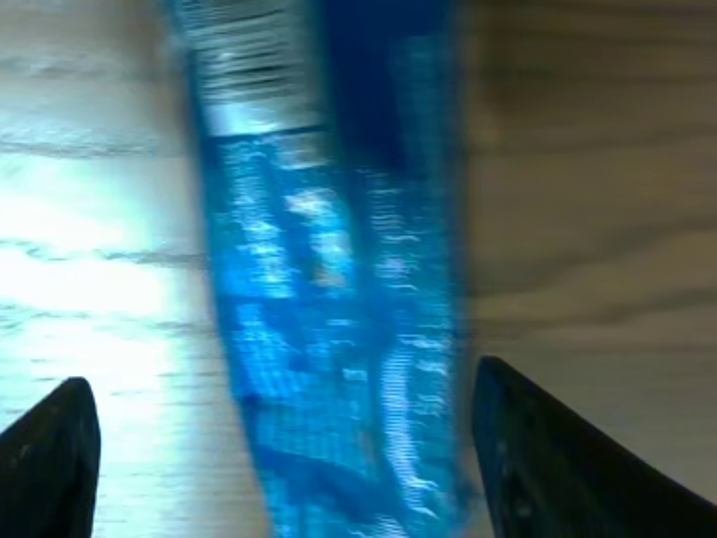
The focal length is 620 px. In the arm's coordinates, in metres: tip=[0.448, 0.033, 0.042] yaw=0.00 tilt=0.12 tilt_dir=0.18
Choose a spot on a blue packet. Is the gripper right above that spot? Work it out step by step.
Blue packet: pixel (305, 208)
Going straight down, the gripper lands at: (244, 267)
Offset right in the image ≈ 0.012 m
Offset up in the image ≈ 0.015 m
Image right, in the arm's axes = (cos(yaw), sin(yaw)) = (cos(0.00), sin(0.00)) = (1.000, 0.000)
Image up, in the arm's axes = (-sin(yaw), cos(yaw)) = (0.000, 1.000)
Move = offset right · image right + offset up · image up = 0.012 · (1.000, 0.000) + 0.015 · (0.000, 1.000) = (0.012, 0.015) m
Goal = tip + move = (0.448, 0.033) + (0.012, 0.015) = (0.460, 0.048) m
Distance to move = √(0.012² + 0.015²) = 0.019 m
Lined up (within 0.02 m)? 0.019 < 0.02, so yes
